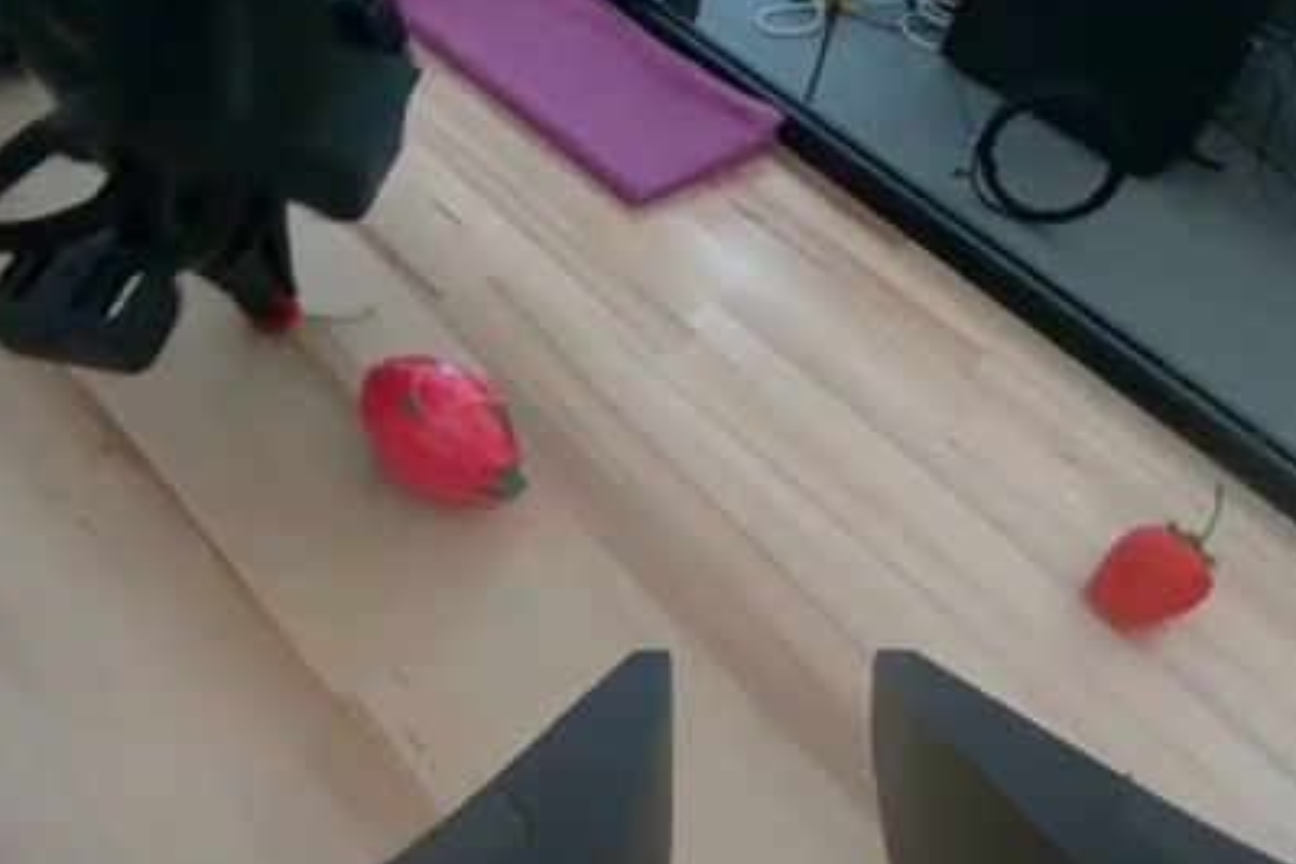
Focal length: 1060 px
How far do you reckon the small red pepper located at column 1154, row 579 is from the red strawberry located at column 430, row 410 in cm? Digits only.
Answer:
29.0
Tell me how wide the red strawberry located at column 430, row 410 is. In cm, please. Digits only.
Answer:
5.1
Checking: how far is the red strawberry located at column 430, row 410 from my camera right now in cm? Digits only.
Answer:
37.8
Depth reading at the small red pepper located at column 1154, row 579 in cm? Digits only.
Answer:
42.0
